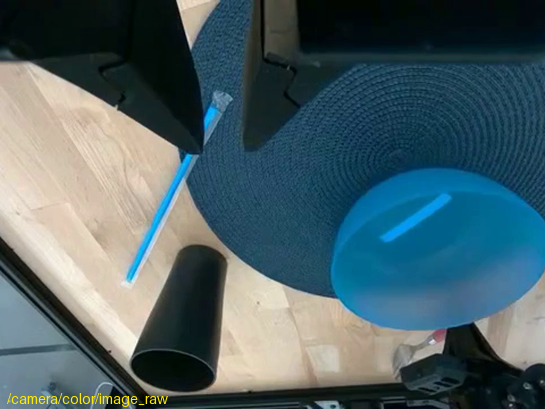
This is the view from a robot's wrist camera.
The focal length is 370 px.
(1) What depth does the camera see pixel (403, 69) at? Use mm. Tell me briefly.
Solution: 272 mm, roughly.
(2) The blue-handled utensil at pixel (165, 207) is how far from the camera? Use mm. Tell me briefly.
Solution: 364 mm.
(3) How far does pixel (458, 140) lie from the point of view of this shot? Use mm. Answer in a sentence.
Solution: It's 306 mm away.
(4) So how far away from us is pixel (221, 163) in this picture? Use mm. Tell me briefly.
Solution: 329 mm or so.
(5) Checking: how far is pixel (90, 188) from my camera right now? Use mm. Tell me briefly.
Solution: Roughly 360 mm from the viewpoint.
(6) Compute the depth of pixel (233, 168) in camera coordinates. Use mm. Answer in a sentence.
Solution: That's 332 mm.
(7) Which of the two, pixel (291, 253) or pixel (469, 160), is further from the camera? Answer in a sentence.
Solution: Pixel (291, 253), it's more distant.
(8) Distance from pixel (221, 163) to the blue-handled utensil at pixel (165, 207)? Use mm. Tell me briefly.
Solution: Estimated: 82 mm.
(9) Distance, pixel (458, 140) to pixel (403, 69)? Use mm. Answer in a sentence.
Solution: The distance is about 80 mm.
